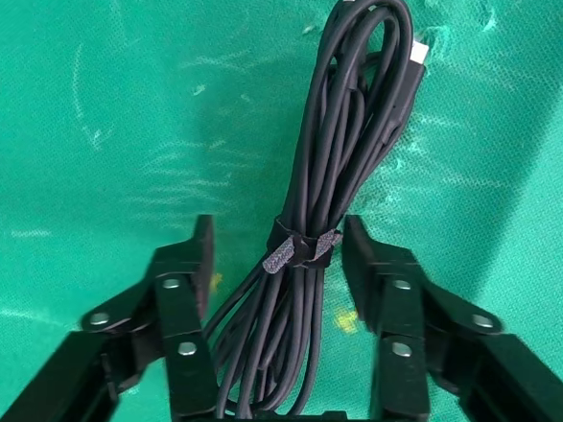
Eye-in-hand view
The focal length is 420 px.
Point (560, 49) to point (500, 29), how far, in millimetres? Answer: 23 millimetres
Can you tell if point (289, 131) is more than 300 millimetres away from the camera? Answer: Nope
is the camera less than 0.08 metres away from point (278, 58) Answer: Nope
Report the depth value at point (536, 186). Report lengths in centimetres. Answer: 16.8 centimetres
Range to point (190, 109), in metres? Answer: 0.165 metres
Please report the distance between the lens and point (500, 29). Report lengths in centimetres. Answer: 15.6 centimetres
